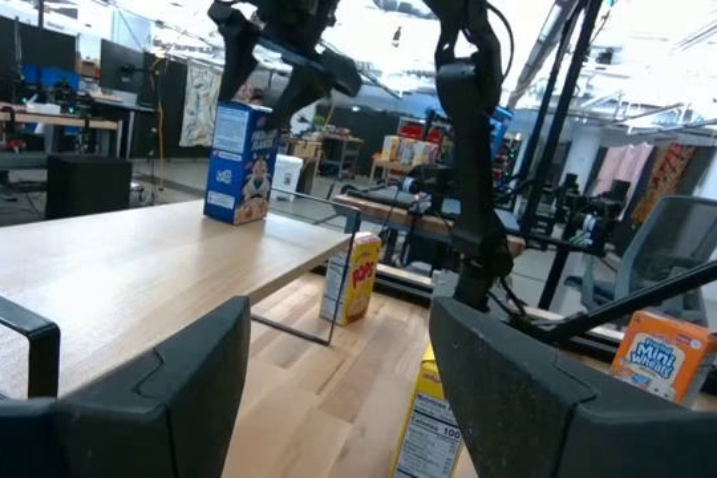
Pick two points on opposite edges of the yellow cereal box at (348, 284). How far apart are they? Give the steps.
True span ≈ 13.2 cm
Opposite edges: (342, 325), (357, 234)
Span in the image = sqrt((357 - 342)^2 + (325 - 234)^2) = 92 px
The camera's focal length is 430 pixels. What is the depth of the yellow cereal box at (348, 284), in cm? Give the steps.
Distance from the camera = focal length * true span / span in the image = 430 * 13.2 / 92 = 61.7 cm
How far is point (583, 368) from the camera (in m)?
0.068
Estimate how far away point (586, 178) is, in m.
4.136
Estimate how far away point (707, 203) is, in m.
2.038
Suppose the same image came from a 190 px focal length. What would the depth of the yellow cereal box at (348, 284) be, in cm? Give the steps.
Distance from the camera = focal length * true span / span in the image = 190 * 13.2 / 92 = 27.3 cm
